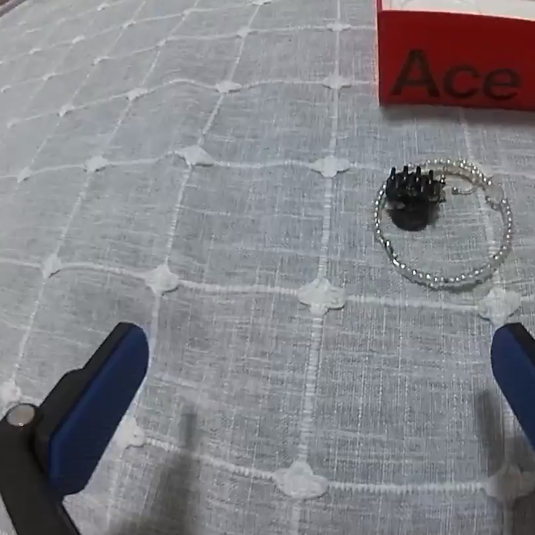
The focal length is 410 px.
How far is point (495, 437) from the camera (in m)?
0.11
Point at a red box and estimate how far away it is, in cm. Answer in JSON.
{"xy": [471, 56], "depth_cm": 18.5}
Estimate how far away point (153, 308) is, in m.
0.17
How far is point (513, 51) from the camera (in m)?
0.18
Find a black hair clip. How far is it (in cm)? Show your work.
Pixel: (412, 197)
Opposite edges: (410, 230), (416, 167)
Span in pixels = √((416 − 410)² + (230 − 167)²) = 63 px
Actual span ≈ 2.6 cm
Depth = focal length × actual span ÷ span in pixels = 410 × 2.6 ÷ 63 = 16.9 cm
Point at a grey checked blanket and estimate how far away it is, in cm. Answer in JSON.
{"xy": [162, 143], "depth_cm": 23.0}
